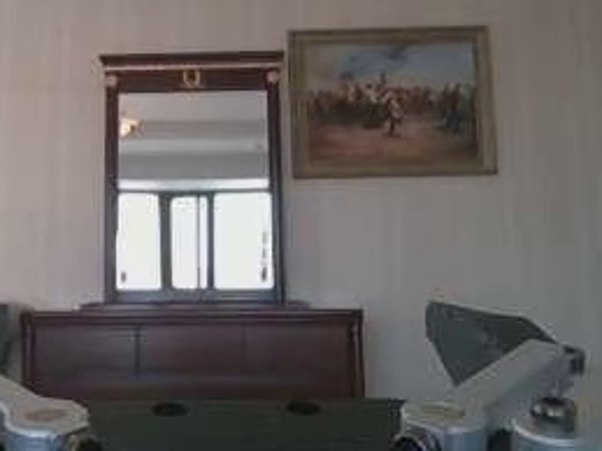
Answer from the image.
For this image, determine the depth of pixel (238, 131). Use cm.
369.9 centimetres.
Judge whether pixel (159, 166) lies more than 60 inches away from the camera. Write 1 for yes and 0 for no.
1
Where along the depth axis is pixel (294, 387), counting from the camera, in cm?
Roughly 319.1 centimetres from the viewpoint.
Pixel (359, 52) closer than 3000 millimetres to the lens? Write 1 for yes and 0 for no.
0
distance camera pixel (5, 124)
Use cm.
The depth is 365.9 centimetres.
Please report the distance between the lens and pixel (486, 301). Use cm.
I'd say 366.1 centimetres.
